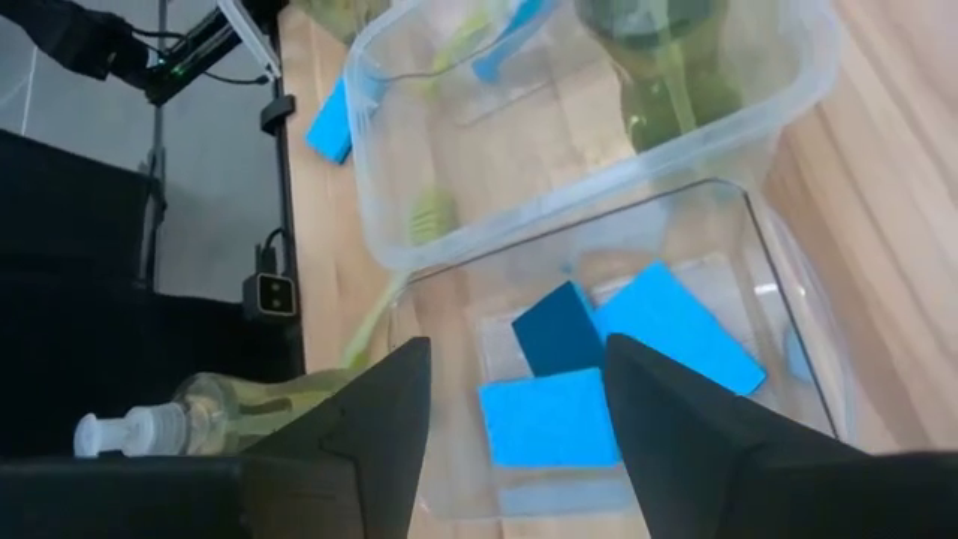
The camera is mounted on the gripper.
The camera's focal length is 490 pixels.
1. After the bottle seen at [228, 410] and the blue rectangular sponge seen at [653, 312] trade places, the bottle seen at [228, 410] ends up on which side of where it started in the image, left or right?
right
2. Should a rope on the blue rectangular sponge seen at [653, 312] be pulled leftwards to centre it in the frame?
yes
